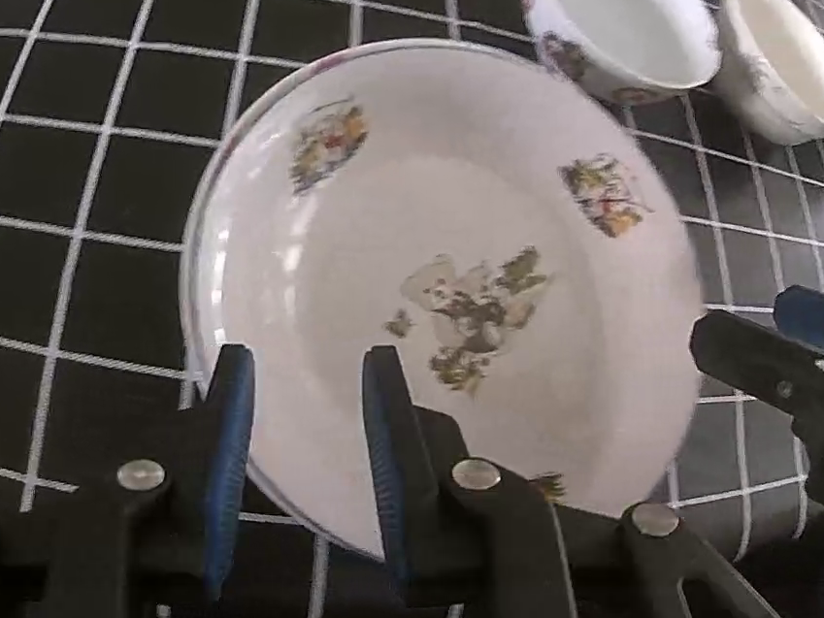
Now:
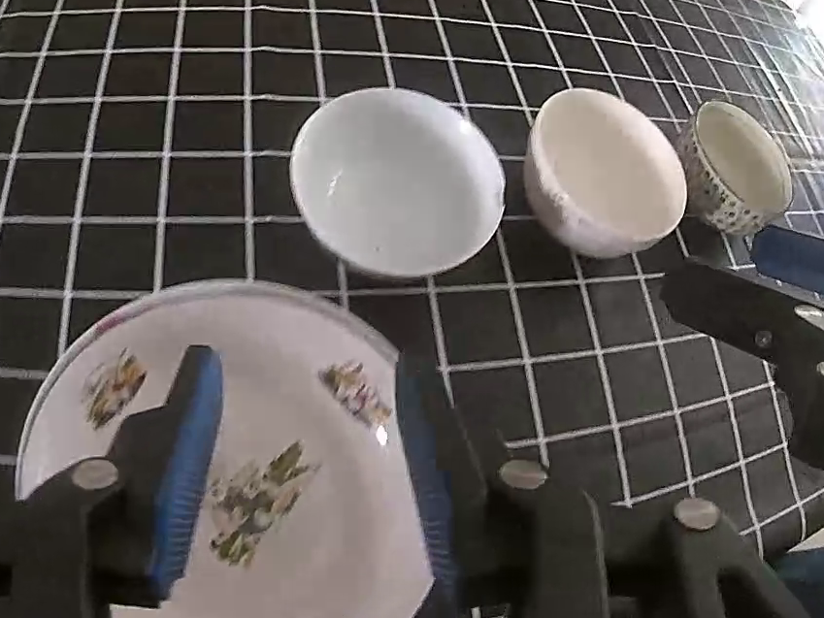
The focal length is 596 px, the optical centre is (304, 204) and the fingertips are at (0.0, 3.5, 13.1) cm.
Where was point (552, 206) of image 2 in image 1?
[747, 70]
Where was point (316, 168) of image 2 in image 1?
out of view
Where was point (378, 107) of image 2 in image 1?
out of view
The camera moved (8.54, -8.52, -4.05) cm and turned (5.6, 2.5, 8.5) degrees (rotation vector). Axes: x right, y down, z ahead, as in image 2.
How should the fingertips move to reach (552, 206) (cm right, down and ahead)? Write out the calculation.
Same point in image 1: (747, 70)
Lens distortion: too large to triangulate
Estimated depth ≈ 31.9 cm
Right of the camera ≈ 14.2 cm
Down from the camera ≈ 0.1 cm
Offset = (right, down, depth) - fingertips = (14.2, 0.1, 31.9) - (0.0, 3.5, 13.1) = (14.2, -3.4, 18.8) cm
Would closing now pinch that exact spot? no
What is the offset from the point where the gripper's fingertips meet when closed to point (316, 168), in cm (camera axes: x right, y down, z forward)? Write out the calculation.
Same point in image 1: out of view, so can't triangulate
Estimated depth ≈ 32.1 cm
Right of the camera = (x - centre x) × depth / focal length = (316 - 304) × 32.1 / 596 = 0.6 cm
Down from the camera = (y - centre y) × depth / focal length = (168 - 204) × 32.1 / 596 = -1.9 cm
Offset = (right, down, depth) - fingertips = (0.6, -1.9, 32.1) - (0.0, 3.5, 13.1) = (0.6, -5.4, 19.0) cm
Would closing now pinch that exact spot? no
